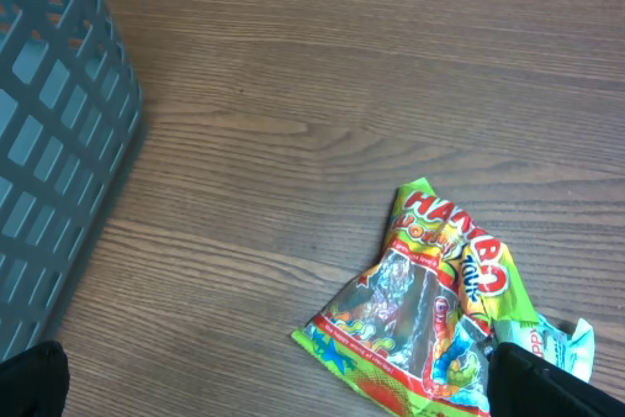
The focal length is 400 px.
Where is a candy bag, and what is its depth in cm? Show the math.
Pixel: (398, 334)
Endpoints: (381, 404), (500, 243)
Size in the image = sqrt((500 - 381)^2 + (404 - 243)^2) = 200 px
True size: about 13.4 cm
Distance = focal length * true size / size in the image = 400 * 13.4 / 200 = 26.8 cm
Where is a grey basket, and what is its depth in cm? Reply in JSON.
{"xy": [9, 103], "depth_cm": 19.8}
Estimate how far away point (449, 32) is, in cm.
37.9
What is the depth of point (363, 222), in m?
0.33
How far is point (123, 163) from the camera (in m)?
0.34
